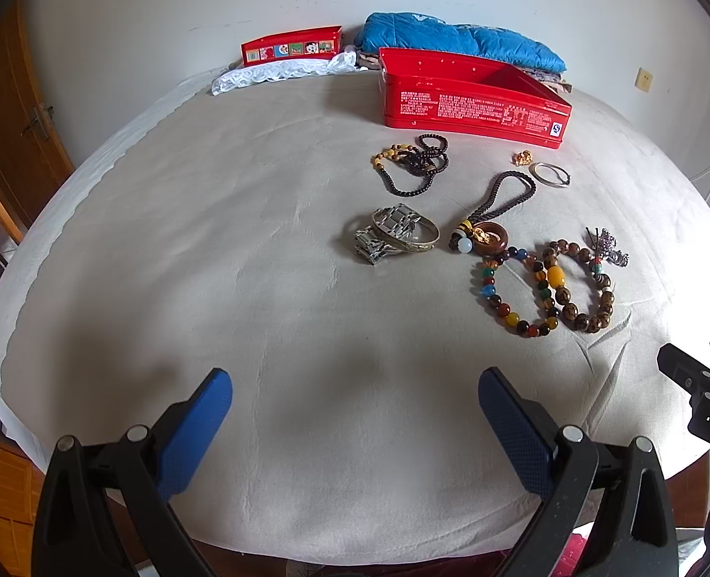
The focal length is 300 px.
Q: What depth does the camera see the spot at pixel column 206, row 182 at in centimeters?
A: 26.5 cm.
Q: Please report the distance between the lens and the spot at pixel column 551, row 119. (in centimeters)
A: 27.4 cm.
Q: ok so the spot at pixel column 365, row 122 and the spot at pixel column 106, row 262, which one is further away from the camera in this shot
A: The spot at pixel column 365, row 122.
